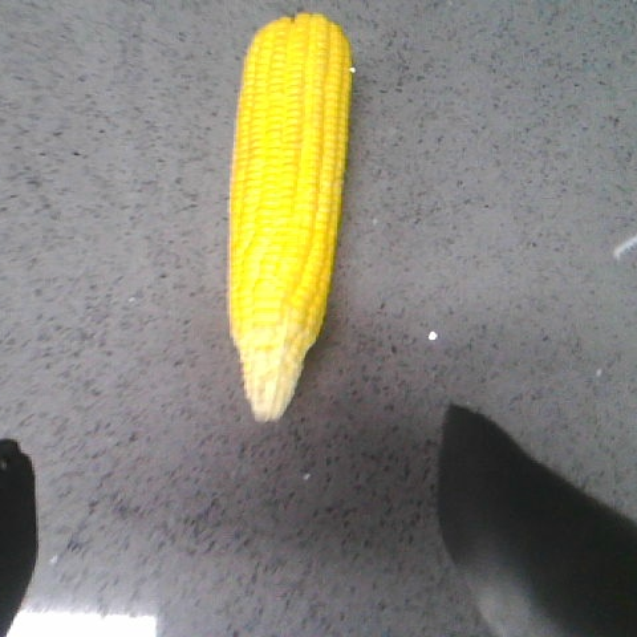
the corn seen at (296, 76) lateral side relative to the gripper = right
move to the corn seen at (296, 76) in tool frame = right 2.5 cm, up 6.3 cm and forward 20.6 cm
